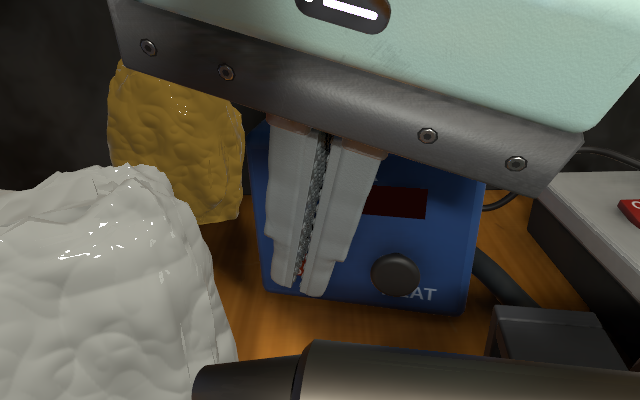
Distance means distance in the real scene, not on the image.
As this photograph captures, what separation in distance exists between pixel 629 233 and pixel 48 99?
0.40 metres

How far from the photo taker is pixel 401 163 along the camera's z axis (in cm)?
18.7

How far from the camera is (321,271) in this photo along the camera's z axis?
0.18 m

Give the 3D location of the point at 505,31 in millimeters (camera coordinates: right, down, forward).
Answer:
(33, -30, 74)

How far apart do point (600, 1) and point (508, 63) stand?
1.6cm

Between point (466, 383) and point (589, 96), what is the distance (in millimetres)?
57

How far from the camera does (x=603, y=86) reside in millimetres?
76

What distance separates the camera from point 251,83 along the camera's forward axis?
0.10 m

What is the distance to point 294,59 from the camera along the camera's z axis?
0.304 ft

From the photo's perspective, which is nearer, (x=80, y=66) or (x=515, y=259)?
(x=515, y=259)

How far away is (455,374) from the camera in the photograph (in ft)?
0.22

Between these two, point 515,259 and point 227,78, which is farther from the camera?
point 515,259

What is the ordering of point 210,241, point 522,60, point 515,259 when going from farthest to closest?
point 210,241 → point 515,259 → point 522,60

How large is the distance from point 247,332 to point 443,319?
0.344 feet

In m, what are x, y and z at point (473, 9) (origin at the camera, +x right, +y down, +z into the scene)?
(0.027, -0.033, 0.073)

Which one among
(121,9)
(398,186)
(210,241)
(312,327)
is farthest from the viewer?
(210,241)

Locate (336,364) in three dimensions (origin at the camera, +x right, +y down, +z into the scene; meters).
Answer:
(0.003, 0.028, 0.071)

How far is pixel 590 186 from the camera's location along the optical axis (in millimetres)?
259

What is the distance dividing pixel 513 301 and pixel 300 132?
0.511ft

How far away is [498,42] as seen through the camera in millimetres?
76

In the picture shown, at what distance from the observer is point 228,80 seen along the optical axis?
10.2 cm

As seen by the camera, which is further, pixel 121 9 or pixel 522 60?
pixel 121 9

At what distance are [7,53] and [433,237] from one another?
33.4 centimetres
